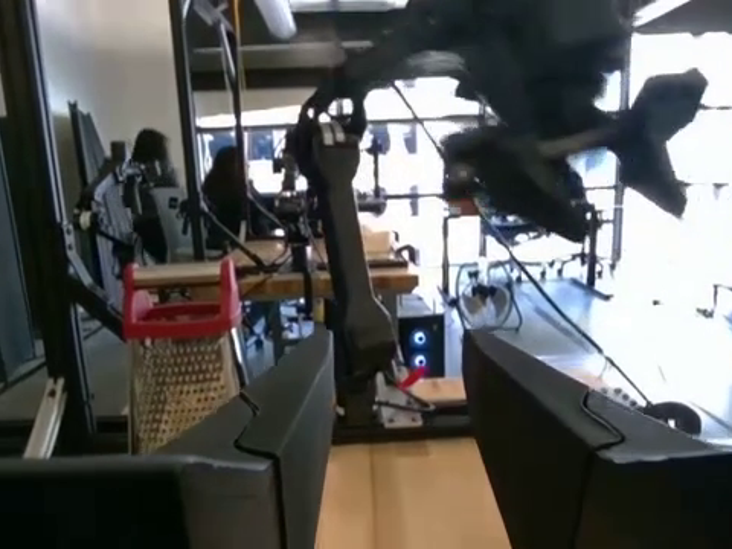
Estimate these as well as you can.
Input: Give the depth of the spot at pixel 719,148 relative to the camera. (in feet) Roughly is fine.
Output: 14
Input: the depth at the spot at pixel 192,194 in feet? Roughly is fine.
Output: 6
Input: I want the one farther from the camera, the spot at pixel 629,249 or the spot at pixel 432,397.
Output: spot at pixel 629,249
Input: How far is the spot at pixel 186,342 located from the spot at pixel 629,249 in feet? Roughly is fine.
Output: 16
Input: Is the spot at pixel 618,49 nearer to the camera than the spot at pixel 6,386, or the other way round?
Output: spot at pixel 618,49
